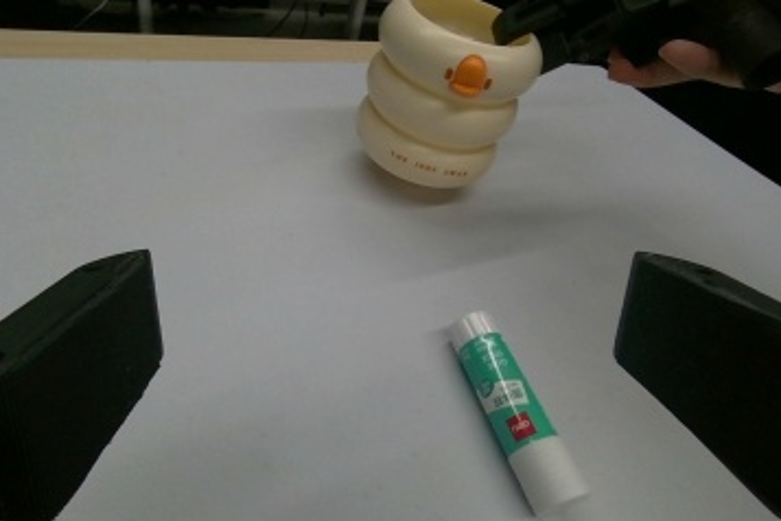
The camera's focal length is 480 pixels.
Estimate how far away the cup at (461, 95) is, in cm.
30.2
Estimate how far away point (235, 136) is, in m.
0.353
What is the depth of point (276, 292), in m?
0.263
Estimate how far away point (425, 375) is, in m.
0.248
